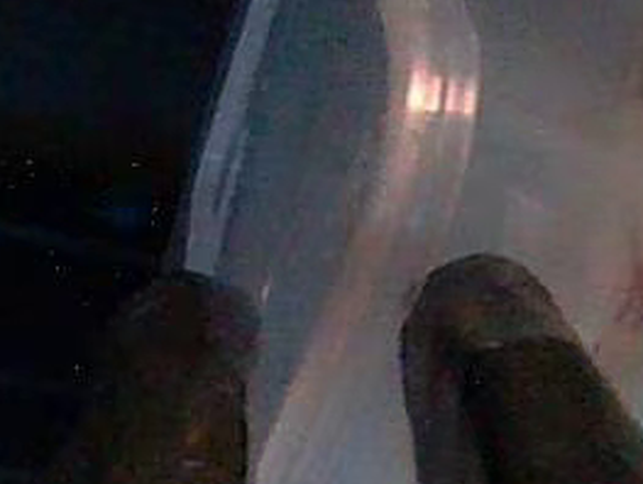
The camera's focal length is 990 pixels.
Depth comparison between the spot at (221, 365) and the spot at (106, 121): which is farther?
spot at (106, 121)
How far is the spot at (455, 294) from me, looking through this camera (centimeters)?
8.8
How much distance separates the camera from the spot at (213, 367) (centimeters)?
7.3
